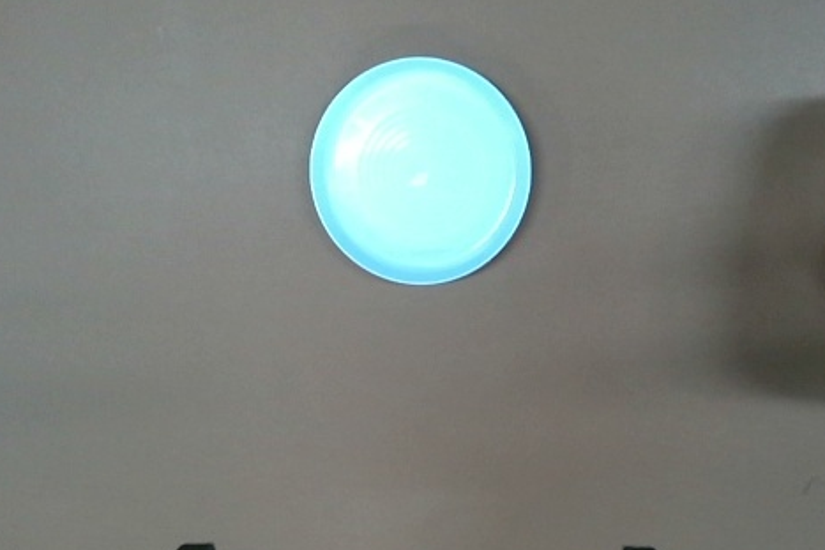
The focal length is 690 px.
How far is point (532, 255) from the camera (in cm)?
59.5
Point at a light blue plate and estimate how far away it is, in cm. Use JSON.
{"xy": [417, 151], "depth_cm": 57.8}
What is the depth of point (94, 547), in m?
0.682
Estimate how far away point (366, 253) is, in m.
0.595
